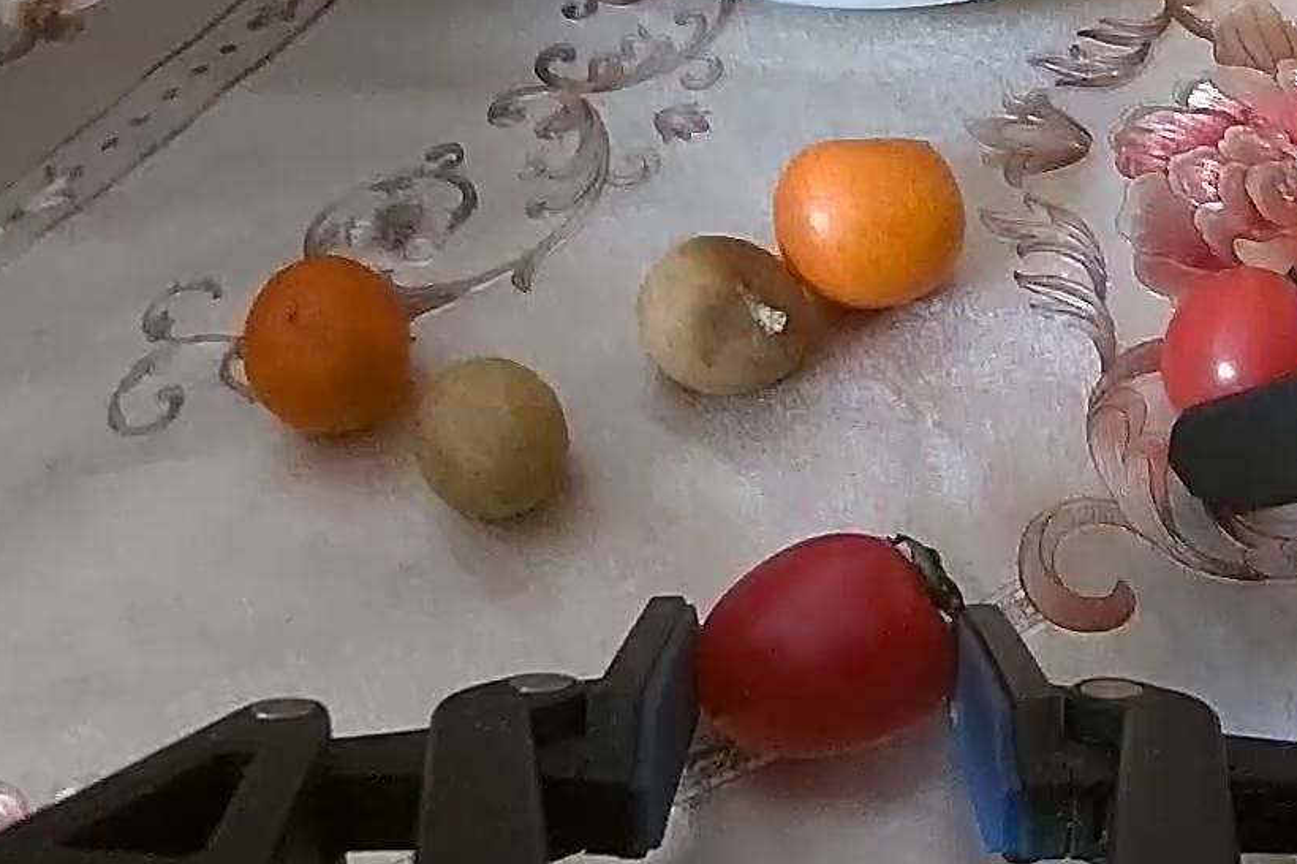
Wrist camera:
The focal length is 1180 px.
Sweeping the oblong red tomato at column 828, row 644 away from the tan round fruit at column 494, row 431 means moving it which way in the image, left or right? right
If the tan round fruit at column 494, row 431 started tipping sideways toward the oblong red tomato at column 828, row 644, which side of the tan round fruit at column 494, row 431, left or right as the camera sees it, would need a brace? right
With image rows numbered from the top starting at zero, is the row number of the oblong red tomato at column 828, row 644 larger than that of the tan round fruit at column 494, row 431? yes
